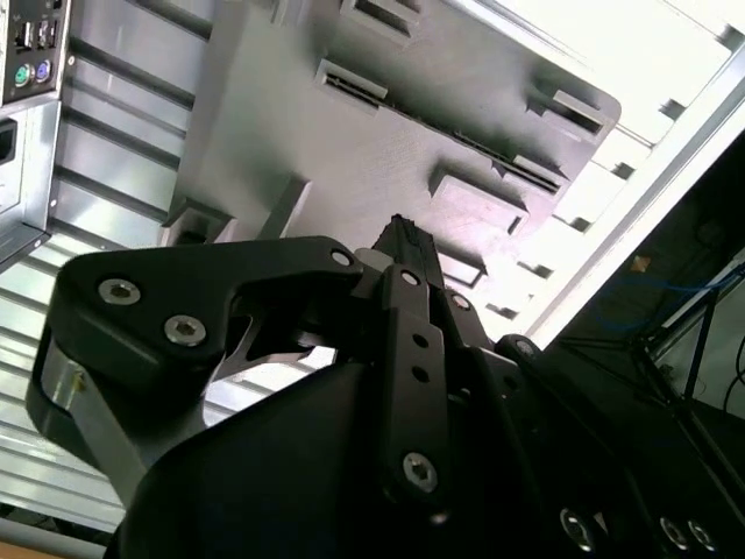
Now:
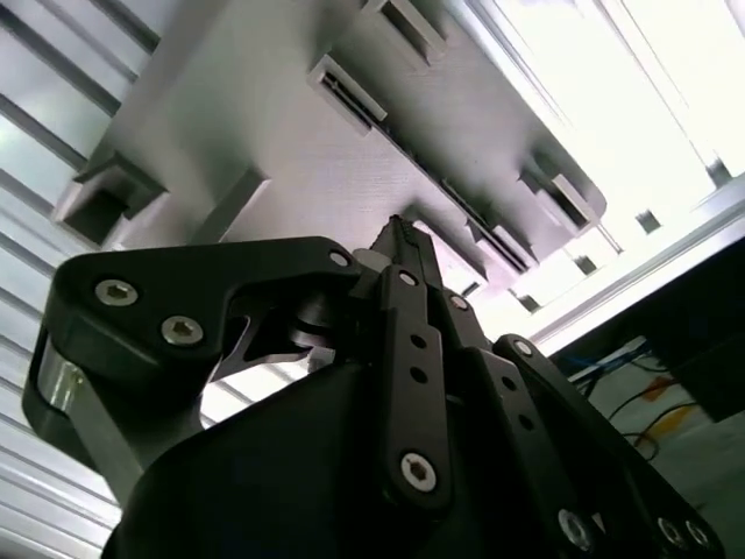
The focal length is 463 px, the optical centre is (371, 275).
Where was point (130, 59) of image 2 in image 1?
[178, 121]
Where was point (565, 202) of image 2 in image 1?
[576, 116]
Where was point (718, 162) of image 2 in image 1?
[728, 28]
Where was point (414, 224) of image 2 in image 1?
[444, 179]
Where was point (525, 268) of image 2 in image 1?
[556, 188]
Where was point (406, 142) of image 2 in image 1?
[414, 109]
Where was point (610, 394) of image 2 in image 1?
[735, 315]
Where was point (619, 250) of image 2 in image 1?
[651, 145]
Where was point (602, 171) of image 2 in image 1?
[605, 76]
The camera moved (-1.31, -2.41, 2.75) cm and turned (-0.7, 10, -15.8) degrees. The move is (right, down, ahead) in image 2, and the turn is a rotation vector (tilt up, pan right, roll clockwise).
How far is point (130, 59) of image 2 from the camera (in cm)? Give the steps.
Match in image 1: (178, 121)
Lens distortion: small
With the camera's turn undone = (178, 121) rotated by (0.7, -10, 15.8) degrees = (131, 38)
Shift in y = 38 - 59 = -21 px
Pixels from centre = 38 - 275 = -237 px
Depth = (focal length × move down - pixels from centre × move ahead) / shift = (463 × (-2.41) - (-237) × 2.75) / (-21) = (-1115.83 - (-651.75)) / (-21) = -464.08 / (-21) = 22.1 cm
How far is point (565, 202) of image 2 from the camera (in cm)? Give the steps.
Match in image 1: (576, 116)
Lens distortion: small
With the camera's turn undone = (576, 116) rotated by (0.7, -10, 15.8) degrees = (520, 168)
Shift in x = 520 - 565 = -45 px
Pixels from centre = 520 - 371 = 149 px
Depth = (focal length × move right - pixels from centre × move ahead) / shift = (463 × (-1.31) - 149 × 2.75) / (-45) = (-606.53 - 409.75) / (-45) = -1016.28 / (-45) = 22.6 cm
